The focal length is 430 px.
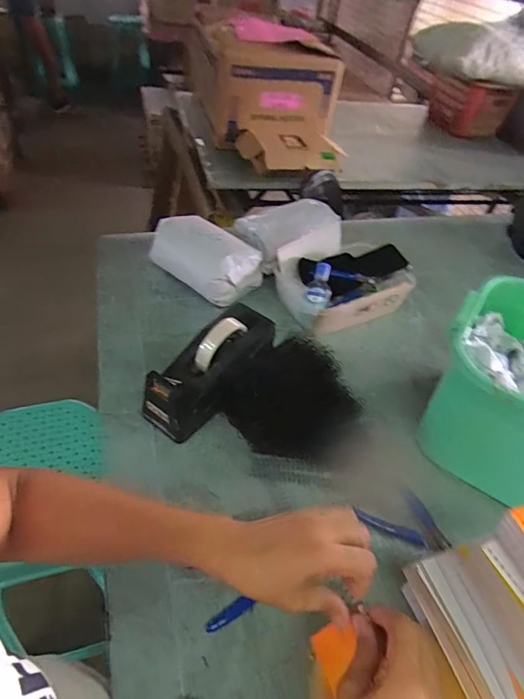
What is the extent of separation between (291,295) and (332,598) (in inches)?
20.52

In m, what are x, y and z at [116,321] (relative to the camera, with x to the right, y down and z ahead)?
(-0.253, -0.048, 0.750)

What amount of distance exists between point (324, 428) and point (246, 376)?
129mm

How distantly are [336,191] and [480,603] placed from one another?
5.009 feet

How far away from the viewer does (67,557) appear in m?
0.352

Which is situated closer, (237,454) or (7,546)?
(7,546)

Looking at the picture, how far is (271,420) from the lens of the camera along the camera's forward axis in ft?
1.941

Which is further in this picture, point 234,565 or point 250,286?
point 250,286

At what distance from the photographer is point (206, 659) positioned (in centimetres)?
41.4

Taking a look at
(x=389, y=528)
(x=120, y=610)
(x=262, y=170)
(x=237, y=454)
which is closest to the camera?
(x=120, y=610)

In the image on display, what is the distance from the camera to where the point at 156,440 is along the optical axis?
1.907ft

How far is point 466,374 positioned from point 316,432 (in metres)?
0.207

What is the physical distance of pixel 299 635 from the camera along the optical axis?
1.425 feet

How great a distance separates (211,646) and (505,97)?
2449mm

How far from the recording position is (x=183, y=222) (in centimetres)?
81.6

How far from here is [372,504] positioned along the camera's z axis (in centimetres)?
53.8

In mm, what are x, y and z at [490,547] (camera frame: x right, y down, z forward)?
(171, 148, 321)

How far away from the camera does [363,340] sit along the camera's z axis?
2.475 ft

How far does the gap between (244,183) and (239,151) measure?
176 millimetres

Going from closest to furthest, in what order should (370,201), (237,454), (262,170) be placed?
(237,454)
(262,170)
(370,201)

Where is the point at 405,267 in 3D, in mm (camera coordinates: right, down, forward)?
(264, -151, 791)

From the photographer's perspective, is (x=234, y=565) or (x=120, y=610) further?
(x=120, y=610)

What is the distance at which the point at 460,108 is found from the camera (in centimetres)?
205.6
